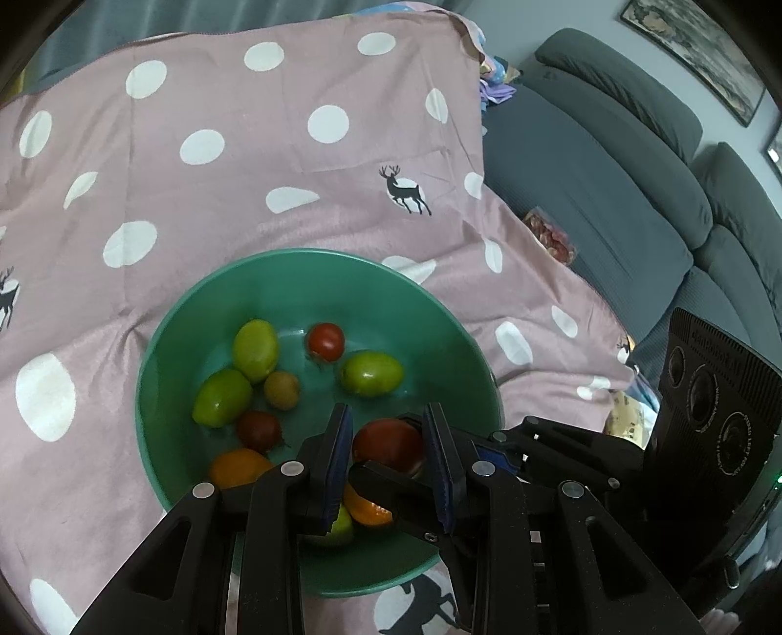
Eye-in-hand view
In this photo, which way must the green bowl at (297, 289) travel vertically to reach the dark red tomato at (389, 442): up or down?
down
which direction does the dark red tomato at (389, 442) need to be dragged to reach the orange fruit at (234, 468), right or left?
left
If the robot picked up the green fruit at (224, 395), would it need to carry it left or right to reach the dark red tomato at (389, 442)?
right
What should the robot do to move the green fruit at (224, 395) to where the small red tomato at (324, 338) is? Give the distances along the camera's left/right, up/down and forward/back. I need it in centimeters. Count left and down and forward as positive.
(-5.5, -3.6, +5.8)
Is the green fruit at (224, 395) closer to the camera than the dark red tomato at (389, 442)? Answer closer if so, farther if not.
farther
